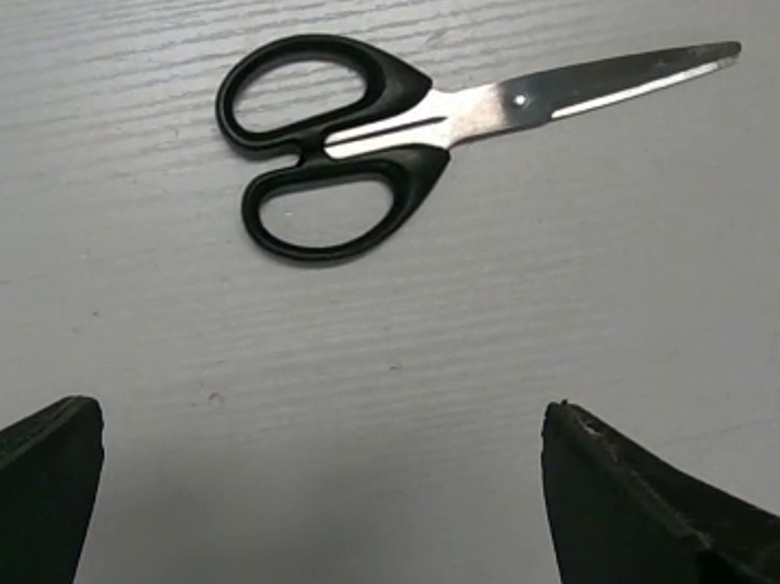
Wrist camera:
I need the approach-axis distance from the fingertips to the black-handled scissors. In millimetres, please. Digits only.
118
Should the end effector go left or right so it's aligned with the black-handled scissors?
right
